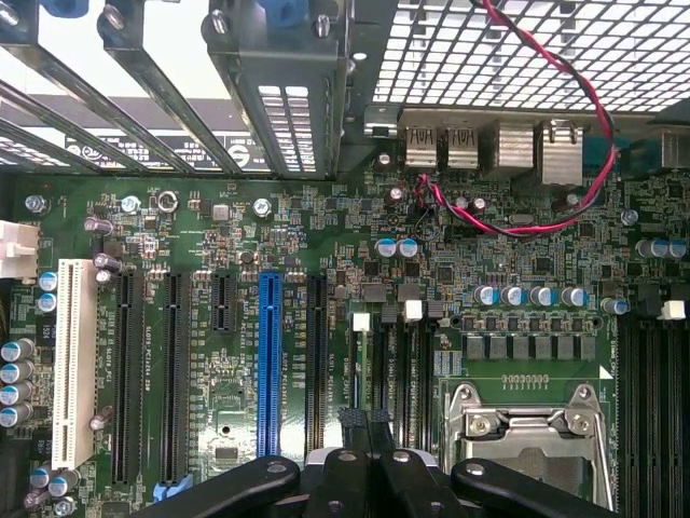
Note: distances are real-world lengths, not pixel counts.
Input: How far apart, point to point, are the spot at [328, 316] and the spot at [182, 153]?
Output: roughly 9.0 cm
Input: How far apart, point to point, are the spot at [469, 167] and the spot at [294, 221]?
Output: roughly 7.9 cm
Input: How far apart, point to point, are the spot at [134, 381] and the spot at [228, 248]?
Output: roughly 7.0 cm
Input: How far off is the spot at [203, 352] from whoever took this picture?
Output: roughly 18.9 cm
Input: How far from the camera would you say the spot at [228, 248] is?
Output: roughly 19.0 cm
Input: Report the depth value at the spot at [469, 167].
Output: roughly 18.0 cm
Input: how much further is the spot at [294, 221] than the spot at [182, 153] from the cam
Output: roughly 3.2 cm
